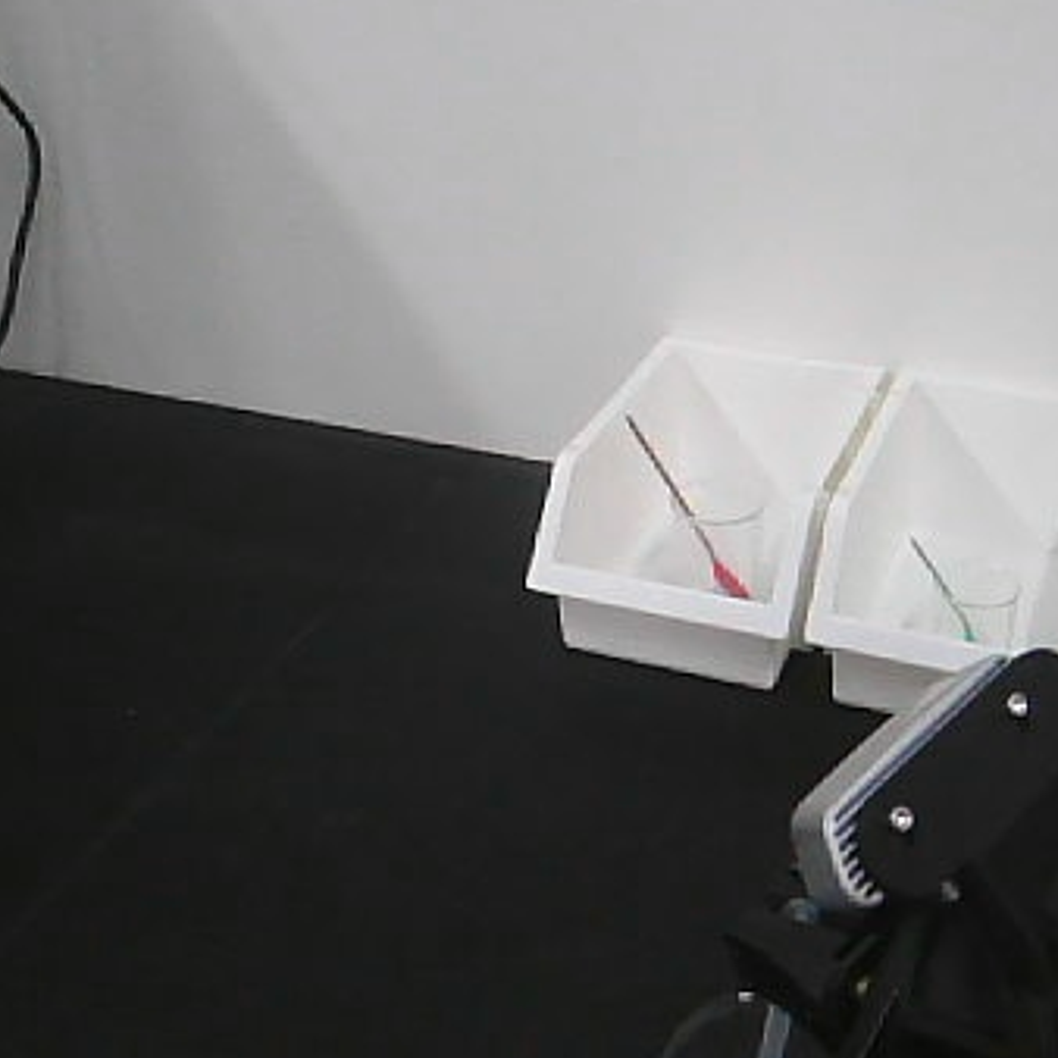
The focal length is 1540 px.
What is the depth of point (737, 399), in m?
1.034
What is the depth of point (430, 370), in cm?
112.3
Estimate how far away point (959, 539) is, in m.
1.008
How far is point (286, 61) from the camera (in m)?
1.063
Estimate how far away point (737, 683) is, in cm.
87.7
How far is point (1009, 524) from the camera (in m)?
1.000
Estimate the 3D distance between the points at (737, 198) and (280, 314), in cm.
37.4
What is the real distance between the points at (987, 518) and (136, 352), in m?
0.677
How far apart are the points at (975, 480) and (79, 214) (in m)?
0.707
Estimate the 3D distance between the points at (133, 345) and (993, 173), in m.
0.692
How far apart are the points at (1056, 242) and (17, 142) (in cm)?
78.3
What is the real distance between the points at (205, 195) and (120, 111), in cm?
8.9
